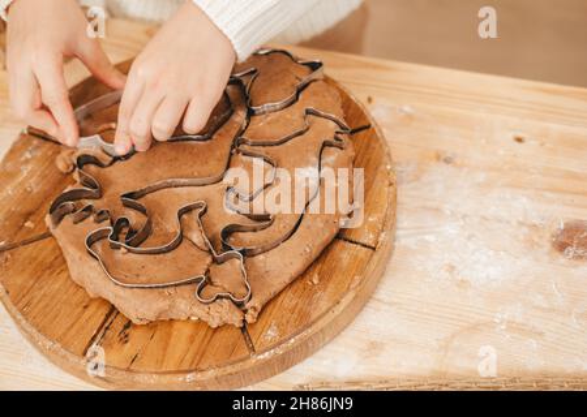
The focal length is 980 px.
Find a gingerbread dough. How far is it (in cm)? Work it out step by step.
Position in the image: (209, 202)
Endpoints: (89, 291), (339, 106)
Span in pixels = sqrt((339 - 89)^2 + (291 - 106)^2) = 311 px
Real span: about 22.0 cm
Distance from the camera = focal length * real span / span in pixels = 980 * 22.0 / 311 = 69.3 cm
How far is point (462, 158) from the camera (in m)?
0.785
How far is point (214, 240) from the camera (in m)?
0.676
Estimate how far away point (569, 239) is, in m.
0.728
